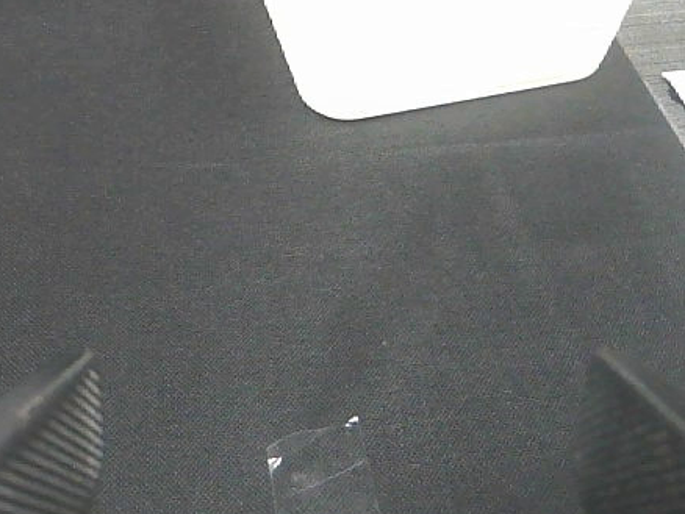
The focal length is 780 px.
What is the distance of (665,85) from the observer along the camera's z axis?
1.508 meters

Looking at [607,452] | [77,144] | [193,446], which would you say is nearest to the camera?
[607,452]

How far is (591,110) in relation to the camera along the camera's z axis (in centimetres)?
51.0

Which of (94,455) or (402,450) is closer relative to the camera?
(94,455)

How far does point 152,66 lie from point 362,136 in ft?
0.492

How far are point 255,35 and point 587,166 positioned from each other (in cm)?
24.0

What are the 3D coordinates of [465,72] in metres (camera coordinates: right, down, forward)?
(0.076, -0.114, 0.478)

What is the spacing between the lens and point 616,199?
1.531 feet

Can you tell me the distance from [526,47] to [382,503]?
27.9cm

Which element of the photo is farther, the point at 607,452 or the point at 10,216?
the point at 10,216

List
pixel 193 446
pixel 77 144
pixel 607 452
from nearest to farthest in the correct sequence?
pixel 607 452 < pixel 193 446 < pixel 77 144

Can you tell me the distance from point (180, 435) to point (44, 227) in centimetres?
14.7

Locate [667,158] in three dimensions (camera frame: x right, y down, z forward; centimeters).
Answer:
(20.2, -6.2, 48.8)

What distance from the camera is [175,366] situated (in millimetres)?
390

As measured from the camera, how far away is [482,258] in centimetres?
43.6

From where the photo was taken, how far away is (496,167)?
1.565 ft

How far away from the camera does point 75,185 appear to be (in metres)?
0.452

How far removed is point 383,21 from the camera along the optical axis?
42.1 cm

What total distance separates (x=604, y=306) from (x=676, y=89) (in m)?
1.221

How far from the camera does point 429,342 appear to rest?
0.405 metres

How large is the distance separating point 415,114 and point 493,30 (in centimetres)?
7.7

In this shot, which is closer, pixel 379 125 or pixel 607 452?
pixel 607 452

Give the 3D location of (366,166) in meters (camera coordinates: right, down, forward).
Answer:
(0.015, -0.055, 0.473)
